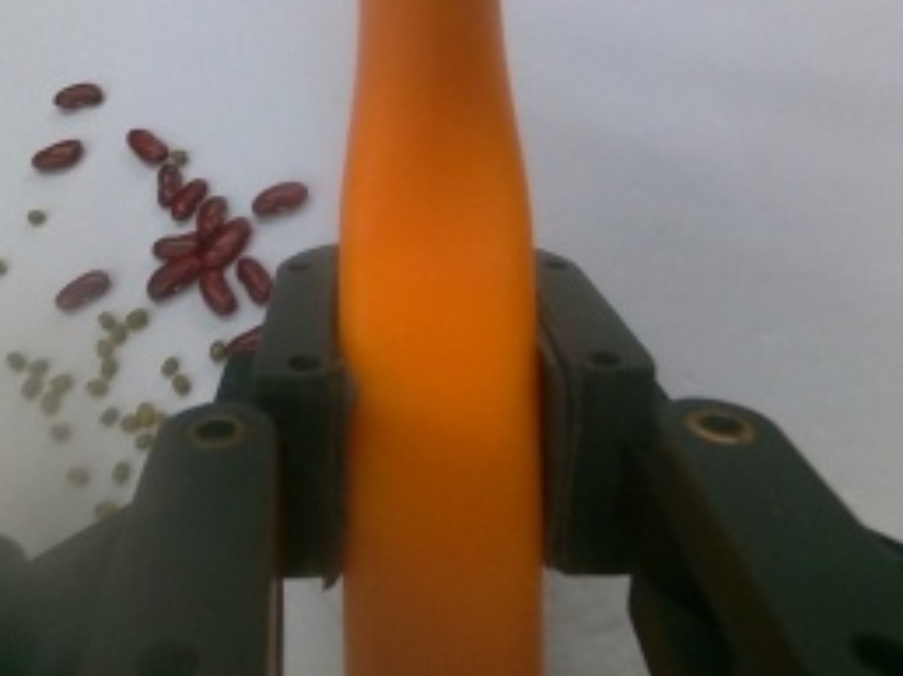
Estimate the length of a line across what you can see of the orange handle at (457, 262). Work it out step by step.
Physical size ≈ 2.2 cm
Endpoints: (340, 264), (529, 261)
Apparent size = √((529 − 340)² + (264 − 261)²) = 189 px
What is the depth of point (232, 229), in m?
0.21
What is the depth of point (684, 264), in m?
0.19
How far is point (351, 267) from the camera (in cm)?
8.9
